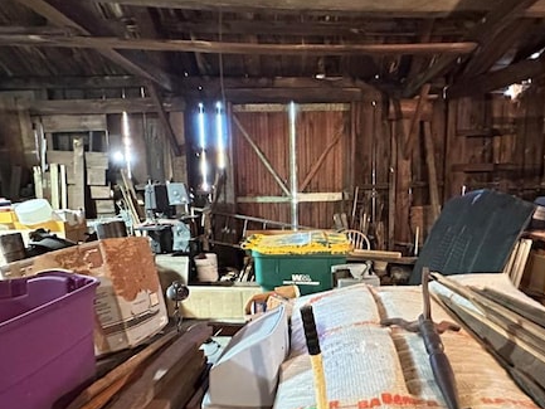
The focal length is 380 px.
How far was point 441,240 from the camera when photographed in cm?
307

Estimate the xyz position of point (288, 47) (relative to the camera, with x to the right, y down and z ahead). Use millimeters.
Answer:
(167, -1408, 3562)

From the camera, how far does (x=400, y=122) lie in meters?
5.62

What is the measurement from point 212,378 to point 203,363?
0.33m

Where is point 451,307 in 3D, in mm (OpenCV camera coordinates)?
(811, 468, 1617)

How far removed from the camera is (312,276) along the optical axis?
3.34m

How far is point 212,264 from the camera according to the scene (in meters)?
4.59

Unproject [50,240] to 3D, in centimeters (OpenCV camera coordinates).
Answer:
(-116, 20, 214)

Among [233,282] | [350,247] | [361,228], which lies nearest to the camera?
[350,247]

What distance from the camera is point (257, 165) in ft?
19.3

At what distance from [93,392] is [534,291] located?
3.10m

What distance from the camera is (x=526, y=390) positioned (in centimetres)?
100

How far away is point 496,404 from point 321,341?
0.55 metres

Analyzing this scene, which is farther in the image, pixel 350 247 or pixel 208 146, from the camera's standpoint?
pixel 208 146

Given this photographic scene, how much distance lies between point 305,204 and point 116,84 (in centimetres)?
326

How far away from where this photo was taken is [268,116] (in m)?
5.85

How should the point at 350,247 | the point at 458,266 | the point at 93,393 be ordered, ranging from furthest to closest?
1. the point at 350,247
2. the point at 458,266
3. the point at 93,393

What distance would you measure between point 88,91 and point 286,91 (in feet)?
9.69

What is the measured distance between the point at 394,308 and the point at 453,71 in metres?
4.93

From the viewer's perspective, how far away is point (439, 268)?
9.49ft

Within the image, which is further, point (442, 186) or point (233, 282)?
point (442, 186)

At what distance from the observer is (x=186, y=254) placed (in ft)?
14.9

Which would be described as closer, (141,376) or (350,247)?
(141,376)
